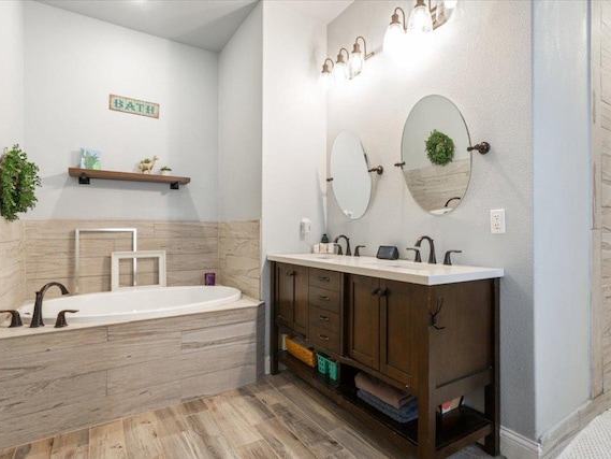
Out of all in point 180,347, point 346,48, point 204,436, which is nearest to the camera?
point 204,436

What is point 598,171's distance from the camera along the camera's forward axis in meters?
1.90

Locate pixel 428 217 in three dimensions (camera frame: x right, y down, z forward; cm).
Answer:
(74, -7, 209)

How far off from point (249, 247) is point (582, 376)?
7.48 feet

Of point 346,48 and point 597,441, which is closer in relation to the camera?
point 597,441

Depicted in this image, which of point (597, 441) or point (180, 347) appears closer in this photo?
point (597, 441)

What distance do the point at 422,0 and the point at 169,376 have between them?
8.77 feet

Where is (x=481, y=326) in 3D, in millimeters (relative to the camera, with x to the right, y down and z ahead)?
(823, 451, 1626)

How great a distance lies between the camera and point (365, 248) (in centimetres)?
260

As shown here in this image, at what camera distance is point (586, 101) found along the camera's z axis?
1.86m

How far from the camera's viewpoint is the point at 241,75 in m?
3.12

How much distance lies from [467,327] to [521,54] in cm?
127

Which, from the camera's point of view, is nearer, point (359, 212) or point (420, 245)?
point (420, 245)

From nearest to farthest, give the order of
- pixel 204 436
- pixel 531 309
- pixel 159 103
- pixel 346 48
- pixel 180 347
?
1. pixel 531 309
2. pixel 204 436
3. pixel 180 347
4. pixel 346 48
5. pixel 159 103

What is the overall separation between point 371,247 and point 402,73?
1.18m

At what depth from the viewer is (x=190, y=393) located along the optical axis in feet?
7.52

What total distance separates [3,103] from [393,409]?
2.84 m

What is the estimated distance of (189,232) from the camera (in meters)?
3.44

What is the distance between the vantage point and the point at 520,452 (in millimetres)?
1559

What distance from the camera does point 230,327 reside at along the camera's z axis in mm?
2459

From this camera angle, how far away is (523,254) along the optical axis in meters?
1.58

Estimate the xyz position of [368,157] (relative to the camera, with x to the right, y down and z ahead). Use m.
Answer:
(0.47, -0.53, 2.60)

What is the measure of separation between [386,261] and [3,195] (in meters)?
2.24
